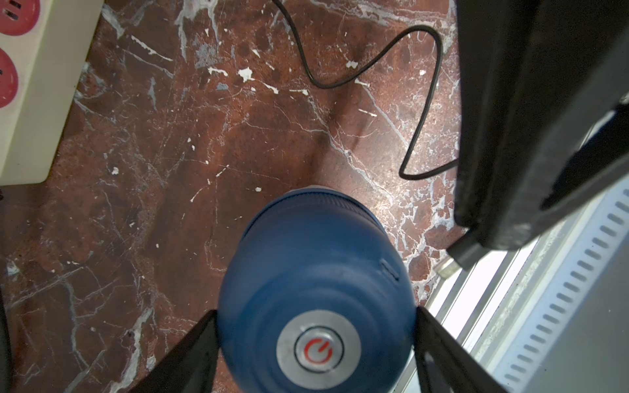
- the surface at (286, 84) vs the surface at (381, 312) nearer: The surface at (381, 312)
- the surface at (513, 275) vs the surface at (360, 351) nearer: The surface at (360, 351)
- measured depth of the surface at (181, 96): 169 mm
